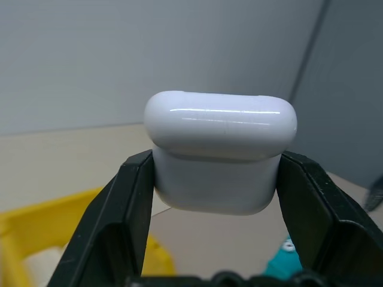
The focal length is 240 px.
Guess how far the white case located at (220, 153) is from the lens. In centimeters, please.
7.9
What's the minimum gripper opening that fits around the white case located at (220, 153)? In centimeters, please.
4.7
